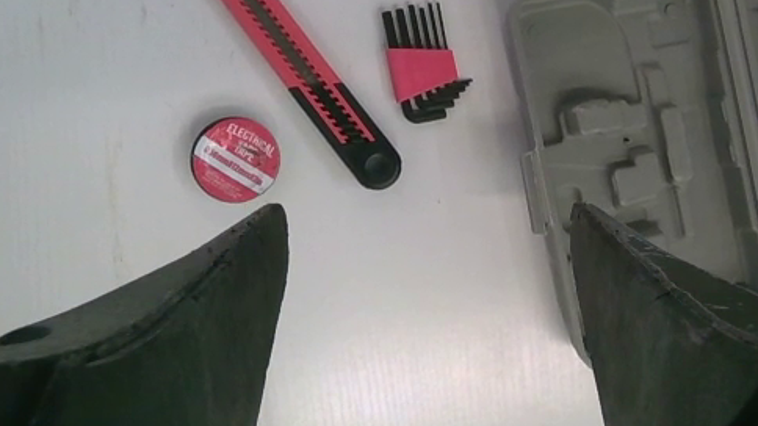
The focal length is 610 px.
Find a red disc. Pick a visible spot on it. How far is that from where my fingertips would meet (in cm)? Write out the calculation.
Where the fingertips would meet: at (427, 220), depth ≈ 14.9 cm
Red disc: at (237, 160), depth ≈ 30.0 cm
Ahead = object depth − fingertip depth = 30.0 − 14.9 = 15.1 cm
Right of the fingertips ≈ -9.6 cm
Down from the fingertips ≈ -1.0 cm
Straight-line distance = √(ahead² + right² + down²) = √(15.1² + (-9.6)² + (-1.0)²) = 17.9 cm
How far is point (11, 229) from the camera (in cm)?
29.2
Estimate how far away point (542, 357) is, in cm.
33.5
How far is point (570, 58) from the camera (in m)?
0.334
